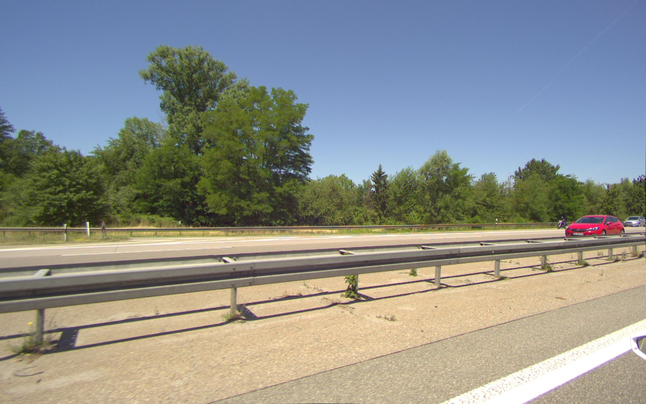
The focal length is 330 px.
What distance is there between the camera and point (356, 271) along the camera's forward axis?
16.6ft

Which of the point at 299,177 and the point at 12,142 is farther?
the point at 12,142

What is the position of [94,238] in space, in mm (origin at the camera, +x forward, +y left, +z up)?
(18564, 12976, -1857)

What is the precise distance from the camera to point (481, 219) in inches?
1661

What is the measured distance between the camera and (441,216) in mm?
42538

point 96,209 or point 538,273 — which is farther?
point 96,209

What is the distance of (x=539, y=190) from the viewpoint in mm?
54264

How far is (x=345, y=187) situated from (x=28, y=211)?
189 ft

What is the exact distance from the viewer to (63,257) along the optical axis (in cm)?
1040

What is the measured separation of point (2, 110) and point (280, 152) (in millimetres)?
67248

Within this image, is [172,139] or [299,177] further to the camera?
[172,139]

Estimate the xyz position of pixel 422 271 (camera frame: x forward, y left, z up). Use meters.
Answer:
(7.90, -2.31, -1.53)

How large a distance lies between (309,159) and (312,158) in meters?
0.73

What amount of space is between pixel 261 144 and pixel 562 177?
172 feet

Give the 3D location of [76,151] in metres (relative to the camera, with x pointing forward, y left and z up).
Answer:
(33.75, 25.37, 5.15)

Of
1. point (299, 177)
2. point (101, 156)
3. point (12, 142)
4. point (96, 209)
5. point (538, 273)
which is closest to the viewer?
point (538, 273)

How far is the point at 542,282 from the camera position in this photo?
22.2ft

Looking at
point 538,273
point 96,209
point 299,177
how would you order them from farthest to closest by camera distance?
point 299,177 → point 96,209 → point 538,273

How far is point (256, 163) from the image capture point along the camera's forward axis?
124 feet

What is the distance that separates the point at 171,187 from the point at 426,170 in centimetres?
3899

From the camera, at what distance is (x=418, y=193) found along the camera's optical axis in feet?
138

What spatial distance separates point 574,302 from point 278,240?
13520 mm

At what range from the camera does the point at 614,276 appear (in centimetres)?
750
